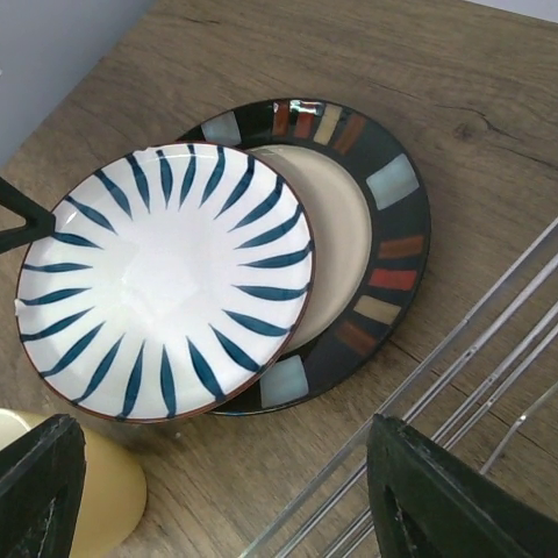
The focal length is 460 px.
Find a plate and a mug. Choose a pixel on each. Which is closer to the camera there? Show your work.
Plate: pixel (165, 291), depth ≈ 31.0 cm
Mug: pixel (113, 496), depth ≈ 24.3 cm
Compare the depths: 24.3 < 31.0
Closer to the camera: mug
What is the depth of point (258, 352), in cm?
26.1
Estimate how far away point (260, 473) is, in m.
0.259
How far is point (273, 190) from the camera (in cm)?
29.7
